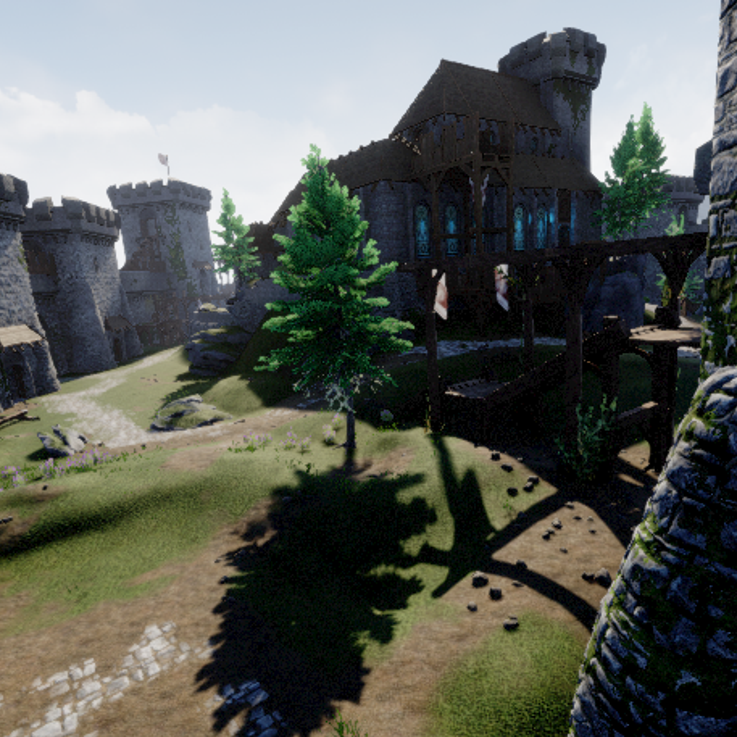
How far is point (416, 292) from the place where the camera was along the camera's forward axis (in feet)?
124

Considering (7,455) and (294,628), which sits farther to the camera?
(7,455)

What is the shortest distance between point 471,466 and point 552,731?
9.13m

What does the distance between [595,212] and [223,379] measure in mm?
36182

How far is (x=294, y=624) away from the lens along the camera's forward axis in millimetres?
10776

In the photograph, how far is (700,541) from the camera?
5.14 meters

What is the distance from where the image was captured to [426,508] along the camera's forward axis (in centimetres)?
1462

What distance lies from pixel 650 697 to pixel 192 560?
11.9 m

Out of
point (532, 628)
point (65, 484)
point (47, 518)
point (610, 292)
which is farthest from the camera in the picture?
point (610, 292)

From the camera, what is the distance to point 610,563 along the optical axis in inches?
439

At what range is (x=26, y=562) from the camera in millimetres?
14560

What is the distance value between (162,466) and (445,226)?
2880cm

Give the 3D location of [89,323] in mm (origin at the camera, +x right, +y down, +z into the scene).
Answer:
(-28796, -4568, 53309)

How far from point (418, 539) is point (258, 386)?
878 inches

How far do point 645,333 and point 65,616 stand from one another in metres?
17.5

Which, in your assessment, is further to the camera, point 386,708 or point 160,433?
point 160,433

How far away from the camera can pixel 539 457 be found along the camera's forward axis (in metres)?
18.8

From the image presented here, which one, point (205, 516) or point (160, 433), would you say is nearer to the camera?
point (205, 516)

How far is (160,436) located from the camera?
1078 inches

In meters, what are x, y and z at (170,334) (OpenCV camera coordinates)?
(-27.59, -4.59, 71.76)

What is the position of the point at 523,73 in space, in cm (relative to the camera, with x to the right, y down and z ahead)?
(1536, -2926, 5242)

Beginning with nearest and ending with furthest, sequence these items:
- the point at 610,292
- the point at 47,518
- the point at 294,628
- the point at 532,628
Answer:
the point at 532,628 → the point at 294,628 → the point at 47,518 → the point at 610,292

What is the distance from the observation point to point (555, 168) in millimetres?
48040
